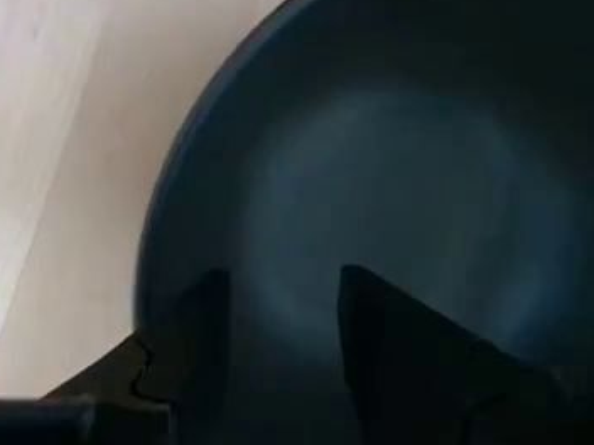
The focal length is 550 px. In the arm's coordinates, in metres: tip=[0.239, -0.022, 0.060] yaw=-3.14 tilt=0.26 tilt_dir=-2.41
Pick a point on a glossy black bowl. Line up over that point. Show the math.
Glossy black bowl: pixel (476, 169)
Spot straight below the gripper: (240, 239)
Offset right in the image ~ 0.069 m
Offset up in the image ~ 0.016 m
Image right, in the arm's axes = (cos(yaw), sin(yaw)) = (cos(-3.14), sin(-3.14)) = (-1.000, -0.002)
Image up, in the arm's axes = (-sin(yaw), cos(yaw)) = (0.002, -1.000)
Move = offset right * image right + offset up * image up = 0.069 * (-1.000, -0.002) + 0.016 * (0.002, -1.000) = (-0.069, -0.016) m
Goal = tip + move = (0.239, -0.022) + (-0.069, -0.016) = (0.170, -0.038) m
Length of the move = sqrt((-0.069)**2 + (-0.016)**2) = 0.071 m
Lined up before the move (within 0.02 m)? 0.071 >= 0.02, so no
